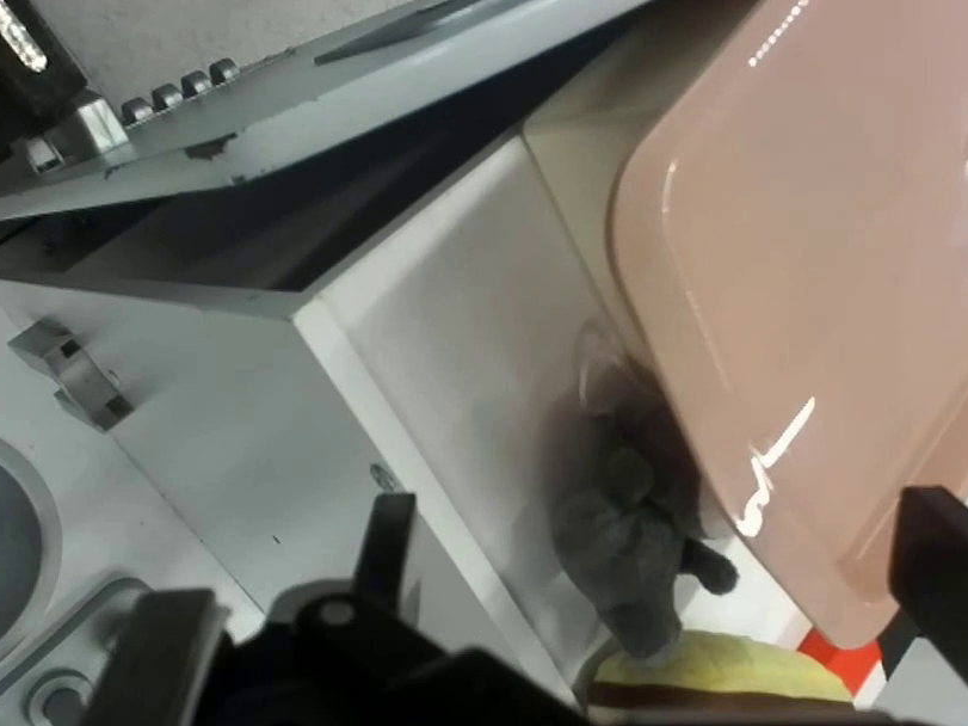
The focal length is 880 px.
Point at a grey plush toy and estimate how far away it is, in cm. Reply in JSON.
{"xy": [627, 533], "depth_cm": 22.1}
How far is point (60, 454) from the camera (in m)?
0.505
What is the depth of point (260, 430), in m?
0.263
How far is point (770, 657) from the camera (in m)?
0.251
